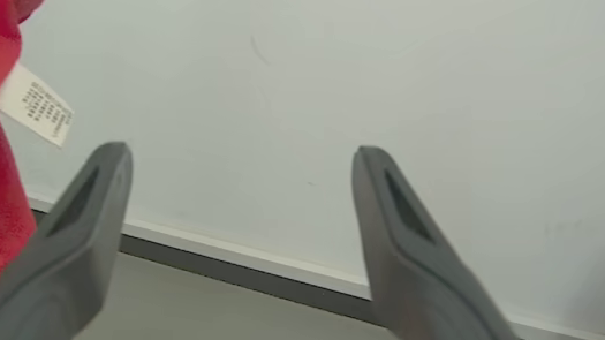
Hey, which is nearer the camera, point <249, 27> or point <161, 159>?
Point <249, 27>, by the look of it.
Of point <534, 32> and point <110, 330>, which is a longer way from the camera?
Point <110, 330>, I'd say.
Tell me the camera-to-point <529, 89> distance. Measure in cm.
Around 58.9 cm.
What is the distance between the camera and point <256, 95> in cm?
69.5 cm from the camera.
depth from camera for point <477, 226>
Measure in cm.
Point <477, 226> sits about 68.4 cm away.
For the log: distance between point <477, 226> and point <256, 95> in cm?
Just about 30.8 cm.
